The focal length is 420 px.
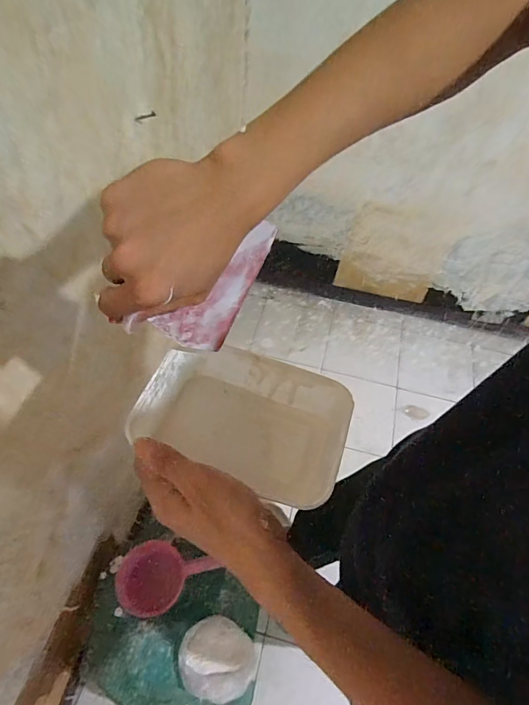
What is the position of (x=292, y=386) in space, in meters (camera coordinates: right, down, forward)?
(0.026, 0.031, 0.387)

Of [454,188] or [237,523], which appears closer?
[237,523]

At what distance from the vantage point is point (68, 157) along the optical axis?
0.56 m

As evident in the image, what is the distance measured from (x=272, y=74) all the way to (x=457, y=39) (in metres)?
1.15

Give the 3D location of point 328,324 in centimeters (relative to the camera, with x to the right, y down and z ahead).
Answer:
(28.2, -12.5, 185.1)

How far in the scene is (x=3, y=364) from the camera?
534mm

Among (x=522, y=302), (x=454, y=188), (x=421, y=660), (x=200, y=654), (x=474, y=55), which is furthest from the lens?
(x=522, y=302)

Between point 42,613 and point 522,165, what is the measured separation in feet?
5.59

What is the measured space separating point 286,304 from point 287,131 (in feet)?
5.37

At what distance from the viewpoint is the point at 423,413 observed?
158.2 centimetres

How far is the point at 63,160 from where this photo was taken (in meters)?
0.55

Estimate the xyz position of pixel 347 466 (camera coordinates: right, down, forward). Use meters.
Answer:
(0.286, 0.393, 1.438)

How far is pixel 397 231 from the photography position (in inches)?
62.96

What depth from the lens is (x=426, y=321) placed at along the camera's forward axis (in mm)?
1874

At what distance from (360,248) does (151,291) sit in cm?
153.3

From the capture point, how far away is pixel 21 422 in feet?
1.95

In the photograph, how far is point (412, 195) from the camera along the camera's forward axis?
57.73 inches

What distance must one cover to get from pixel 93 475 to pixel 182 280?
2.266 feet

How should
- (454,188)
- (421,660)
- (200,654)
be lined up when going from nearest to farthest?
(421,660) → (200,654) → (454,188)

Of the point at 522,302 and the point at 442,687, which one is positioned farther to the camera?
the point at 522,302

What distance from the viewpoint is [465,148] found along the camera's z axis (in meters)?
1.28

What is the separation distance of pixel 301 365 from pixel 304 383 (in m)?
1.35

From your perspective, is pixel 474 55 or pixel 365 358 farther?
pixel 365 358
